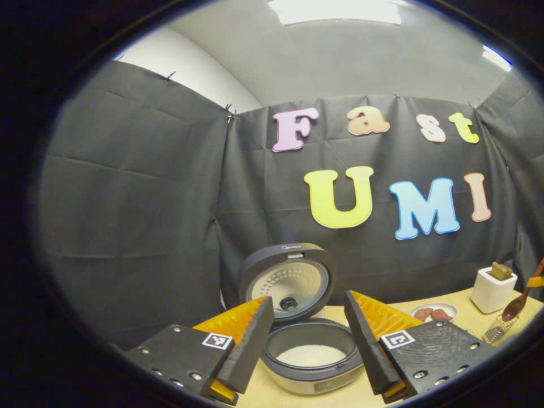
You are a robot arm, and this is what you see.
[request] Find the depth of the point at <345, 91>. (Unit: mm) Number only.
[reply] 2346
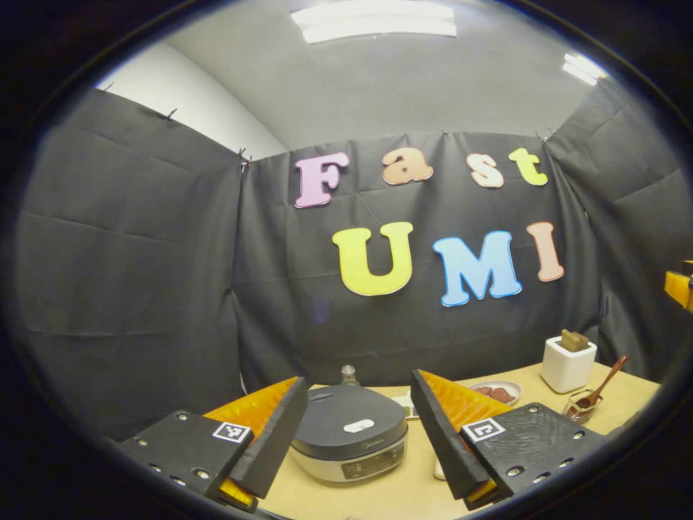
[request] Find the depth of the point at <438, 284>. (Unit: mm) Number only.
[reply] 863
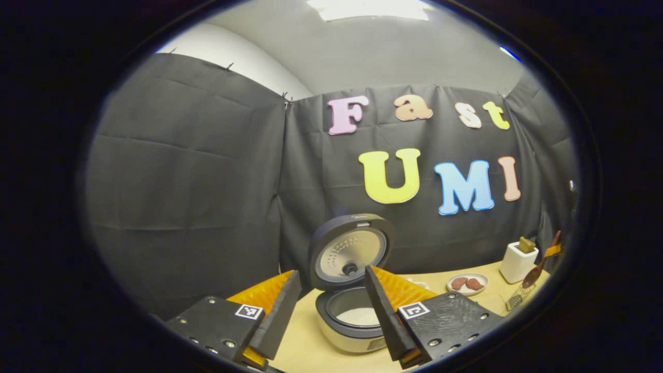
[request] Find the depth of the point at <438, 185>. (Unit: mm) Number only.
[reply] 745
